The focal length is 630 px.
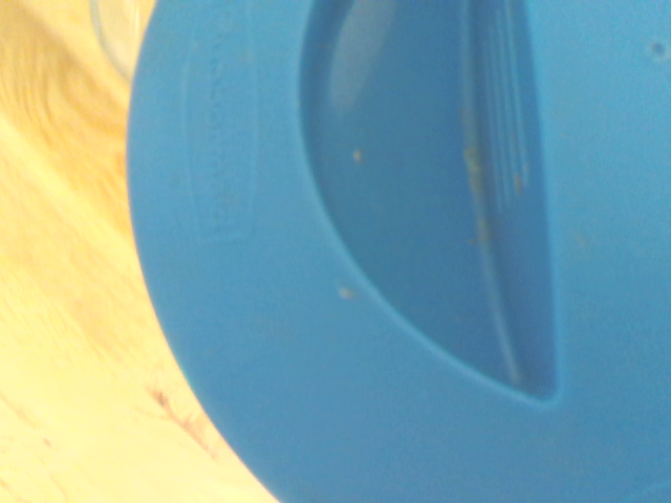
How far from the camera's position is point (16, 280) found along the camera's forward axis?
1.152 ft

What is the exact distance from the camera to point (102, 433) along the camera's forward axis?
1.184 ft

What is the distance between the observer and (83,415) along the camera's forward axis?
36.0 cm

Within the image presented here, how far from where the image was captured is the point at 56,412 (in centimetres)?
35.9

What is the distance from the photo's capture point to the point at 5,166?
1.134ft

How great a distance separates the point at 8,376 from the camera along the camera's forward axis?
35.6 centimetres

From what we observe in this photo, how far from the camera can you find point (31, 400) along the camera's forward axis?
35.8 centimetres

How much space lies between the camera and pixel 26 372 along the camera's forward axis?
356 millimetres

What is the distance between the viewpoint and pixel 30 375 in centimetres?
35.7
